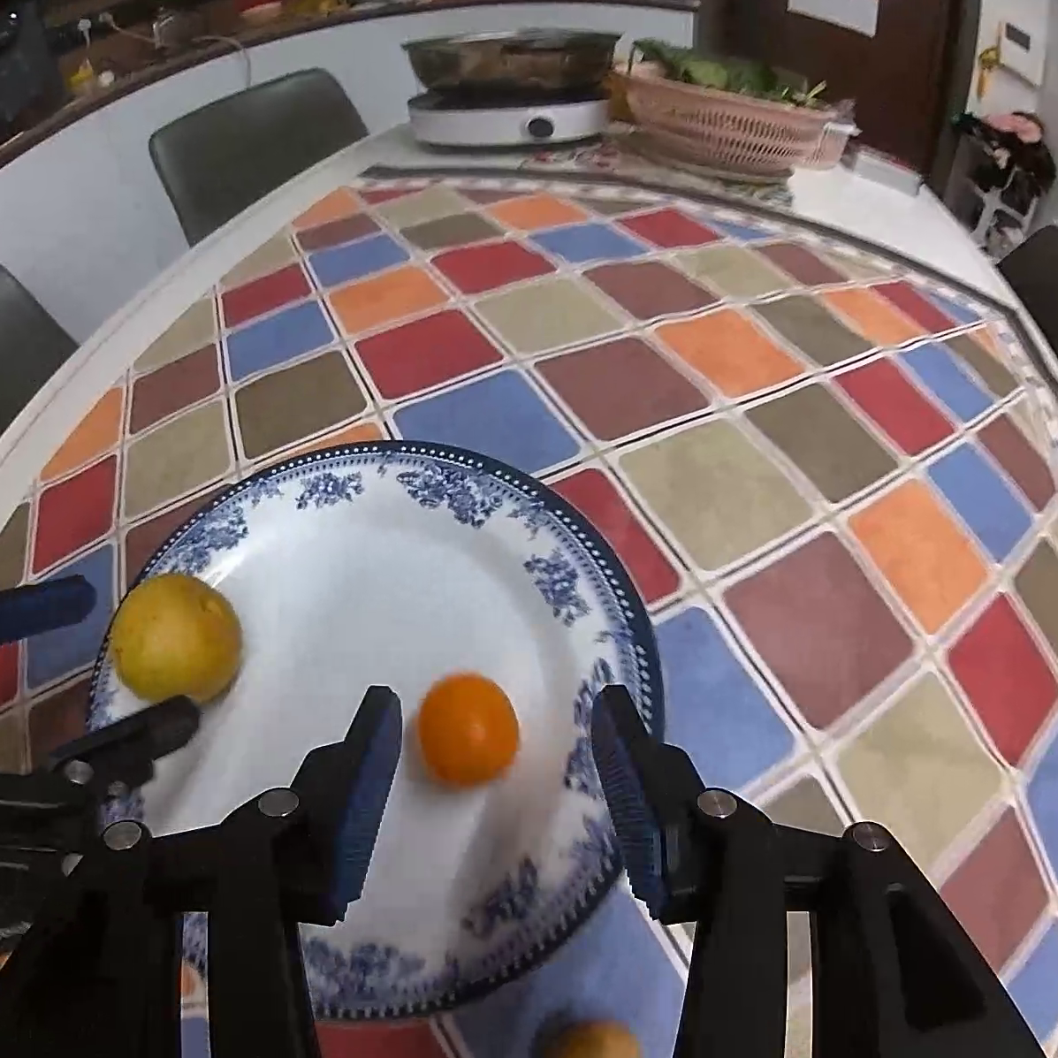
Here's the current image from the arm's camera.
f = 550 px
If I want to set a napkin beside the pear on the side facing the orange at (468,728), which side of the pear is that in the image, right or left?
right
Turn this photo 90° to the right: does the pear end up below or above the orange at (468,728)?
above
